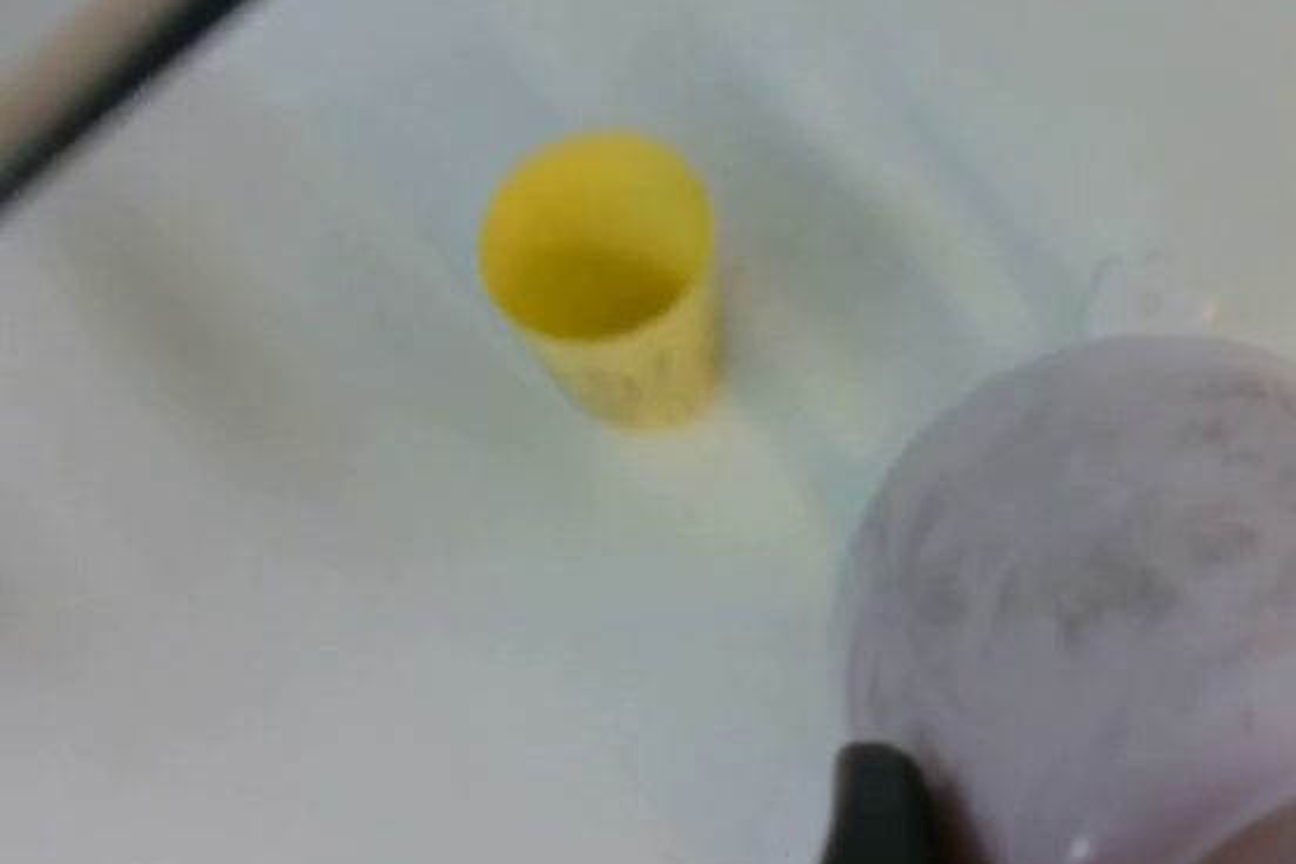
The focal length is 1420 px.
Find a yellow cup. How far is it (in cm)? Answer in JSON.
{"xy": [597, 238], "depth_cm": 49.2}
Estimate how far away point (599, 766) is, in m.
0.476
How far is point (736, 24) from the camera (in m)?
0.594
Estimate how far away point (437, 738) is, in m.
0.486
